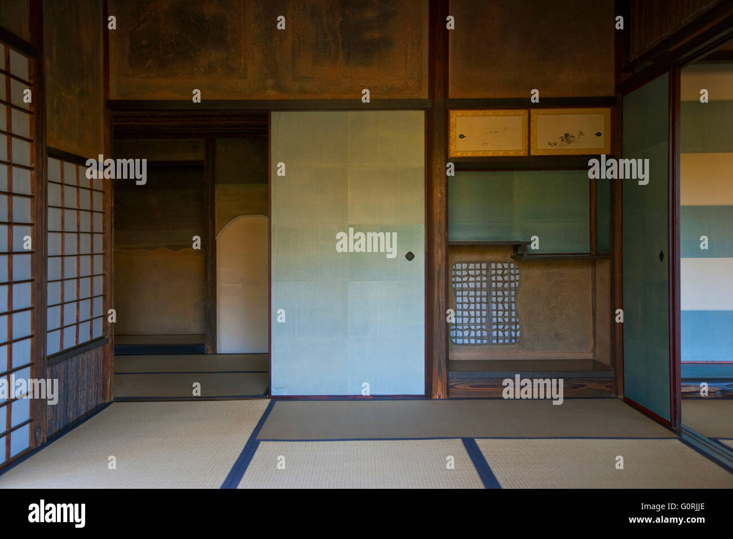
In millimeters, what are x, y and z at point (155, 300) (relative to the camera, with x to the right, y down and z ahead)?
(-2529, 368, 6320)

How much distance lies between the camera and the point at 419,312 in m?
4.20

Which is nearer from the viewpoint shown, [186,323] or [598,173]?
[598,173]

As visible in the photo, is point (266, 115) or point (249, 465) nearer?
point (249, 465)

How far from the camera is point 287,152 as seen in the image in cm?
420

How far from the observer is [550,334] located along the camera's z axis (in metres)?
4.76

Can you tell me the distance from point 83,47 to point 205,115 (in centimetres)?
101

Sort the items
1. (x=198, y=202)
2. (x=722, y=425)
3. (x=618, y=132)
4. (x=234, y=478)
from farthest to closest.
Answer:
(x=198, y=202)
(x=618, y=132)
(x=722, y=425)
(x=234, y=478)

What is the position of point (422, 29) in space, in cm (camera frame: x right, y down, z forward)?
(44, -188, 412)

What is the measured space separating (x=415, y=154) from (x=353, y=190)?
0.57 m

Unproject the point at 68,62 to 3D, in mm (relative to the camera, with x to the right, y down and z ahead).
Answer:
(-2027, -1409, 3590)

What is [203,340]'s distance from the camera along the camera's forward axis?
19.8ft

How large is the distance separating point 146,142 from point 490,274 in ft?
13.4

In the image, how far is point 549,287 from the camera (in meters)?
4.76

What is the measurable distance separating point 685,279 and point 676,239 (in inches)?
51.4

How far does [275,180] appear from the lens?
419 cm

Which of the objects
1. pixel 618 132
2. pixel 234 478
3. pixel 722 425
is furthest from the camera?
pixel 618 132

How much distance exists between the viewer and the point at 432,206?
4.19 metres

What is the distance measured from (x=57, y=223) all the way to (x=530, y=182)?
12.2ft

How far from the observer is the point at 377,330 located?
4.20 meters

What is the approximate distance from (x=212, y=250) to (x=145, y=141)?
1.43 m

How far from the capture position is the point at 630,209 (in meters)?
3.98

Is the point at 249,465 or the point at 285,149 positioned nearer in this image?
the point at 249,465
